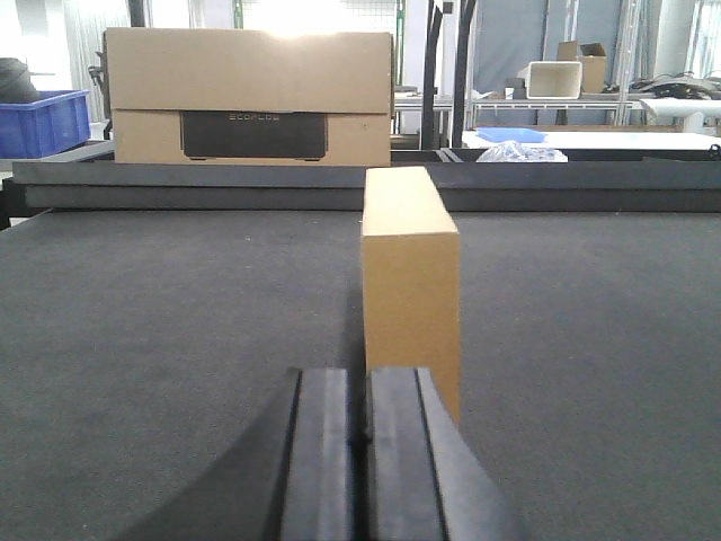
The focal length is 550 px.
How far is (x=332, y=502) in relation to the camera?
0.078 metres

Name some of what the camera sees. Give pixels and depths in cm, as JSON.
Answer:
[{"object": "package", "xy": [411, 298], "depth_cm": 30.8}]

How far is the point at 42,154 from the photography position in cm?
154.8

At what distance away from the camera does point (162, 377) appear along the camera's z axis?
445mm

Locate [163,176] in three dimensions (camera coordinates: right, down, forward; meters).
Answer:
(-0.311, -0.122, 0.940)

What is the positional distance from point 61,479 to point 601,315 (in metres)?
0.491

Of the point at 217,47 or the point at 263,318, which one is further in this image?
the point at 217,47

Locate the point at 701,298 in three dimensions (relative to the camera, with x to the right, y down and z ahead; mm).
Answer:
(381, 53, 607)

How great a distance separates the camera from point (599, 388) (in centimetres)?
43.7

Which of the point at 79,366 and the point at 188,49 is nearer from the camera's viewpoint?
the point at 79,366

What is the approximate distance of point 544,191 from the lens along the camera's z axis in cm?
95.4

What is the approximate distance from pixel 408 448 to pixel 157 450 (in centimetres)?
31.7

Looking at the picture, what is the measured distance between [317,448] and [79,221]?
3.011 ft

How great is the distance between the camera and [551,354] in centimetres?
48.8

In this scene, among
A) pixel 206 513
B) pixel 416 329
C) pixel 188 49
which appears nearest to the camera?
pixel 206 513

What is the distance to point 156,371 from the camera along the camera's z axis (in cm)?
45.2

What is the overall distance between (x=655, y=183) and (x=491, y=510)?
100.9cm

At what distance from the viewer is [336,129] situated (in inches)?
37.51
